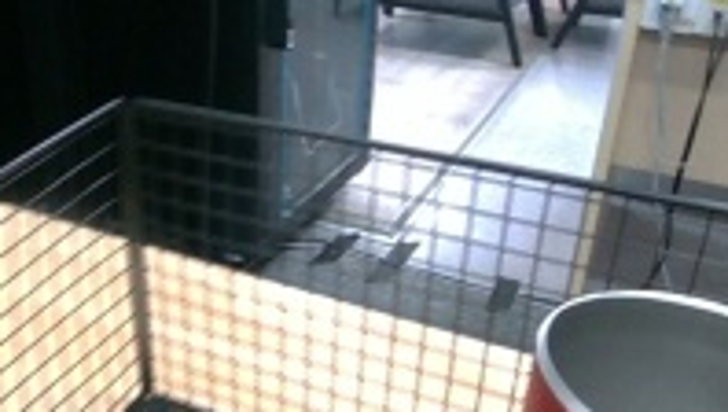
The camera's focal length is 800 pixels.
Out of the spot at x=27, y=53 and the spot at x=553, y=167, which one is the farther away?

From the camera's viewpoint, the farther of the spot at x=27, y=53 and the spot at x=553, y=167 is the spot at x=553, y=167.

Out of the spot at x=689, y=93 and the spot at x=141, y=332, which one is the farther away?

From the camera's viewpoint, the farther of the spot at x=689, y=93 and the spot at x=141, y=332 is the spot at x=689, y=93.

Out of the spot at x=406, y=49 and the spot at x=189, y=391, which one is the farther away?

From the camera's viewpoint, the farther of the spot at x=406, y=49 and the spot at x=189, y=391 is the spot at x=406, y=49.

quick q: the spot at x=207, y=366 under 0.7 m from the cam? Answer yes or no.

yes

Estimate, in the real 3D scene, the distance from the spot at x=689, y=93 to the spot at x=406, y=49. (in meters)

The distance of the spot at x=689, y=93 from the spot at x=406, y=49 is about 2.05 m.

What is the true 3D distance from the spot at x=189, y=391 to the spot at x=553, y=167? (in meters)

The 3D distance between the spot at x=189, y=391 and the spot at x=553, y=167 comes to 2.05 m.

